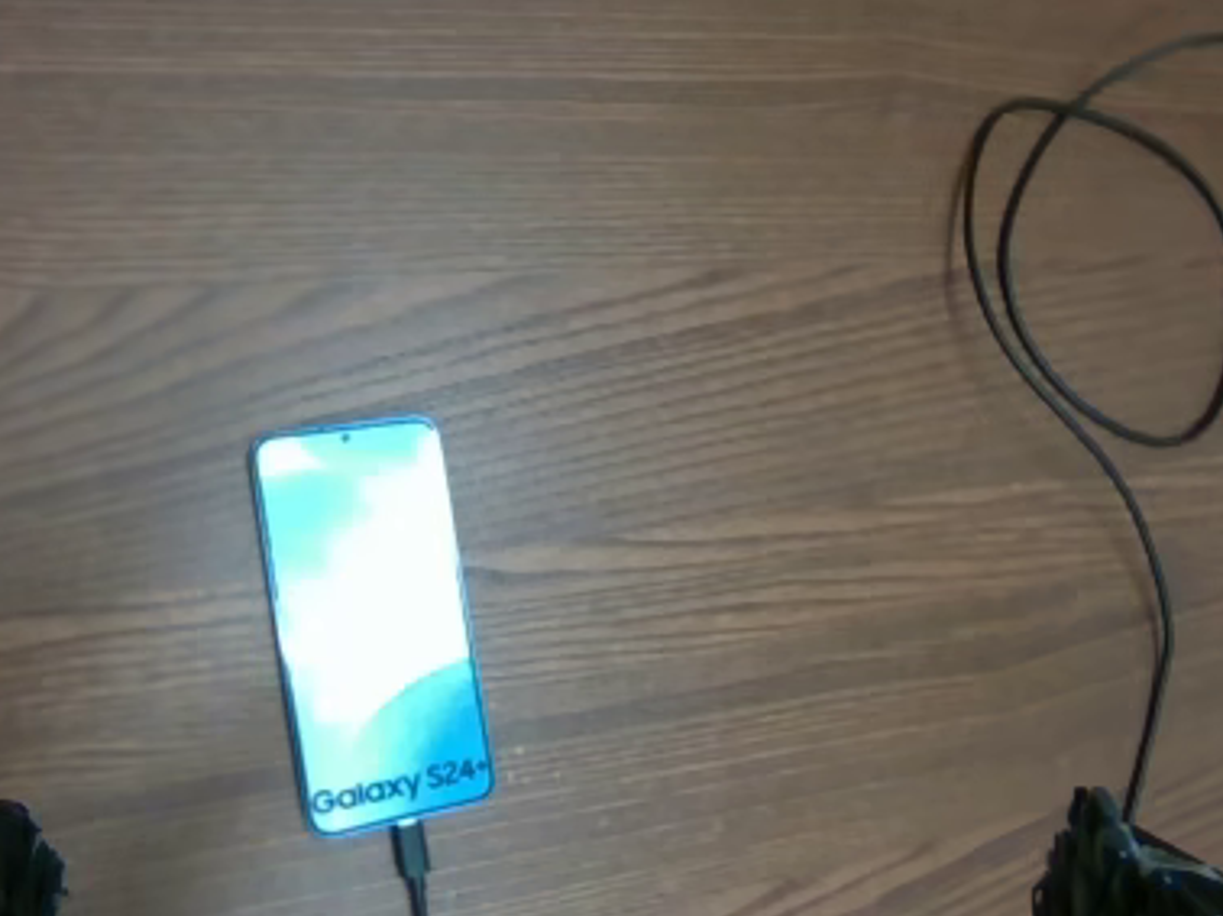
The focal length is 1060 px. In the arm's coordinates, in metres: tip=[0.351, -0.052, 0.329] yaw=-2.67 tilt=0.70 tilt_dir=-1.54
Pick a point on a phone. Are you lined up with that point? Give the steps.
Phone: at (354, 500)
Spot straight below the gripper: (267, 706)
Gap right in the picture ≈ 0.029 m
Gap up in the picture ≈ 0.082 m
Picture right, in the arm's axes = (cos(yaw), sin(yaw)) = (cos(-2.67), sin(-2.67)) = (-0.891, -0.454)
Picture up, in the arm's axes = (-sin(yaw), cos(yaw)) = (0.454, -0.891)
Move = gap right · picture right + gap up · picture up = 0.029 · (-0.891, -0.454) + 0.082 · (0.454, -0.891) = (0.011, -0.086) m
New position = tip + move = (0.351, -0.052) + (0.011, -0.086) = (0.362, -0.138) m
Distance to move = √(0.011² + (-0.086)²) = 0.087 m
Lined up (within 0.02 m)? 0.087 ≥ 0.02, so no
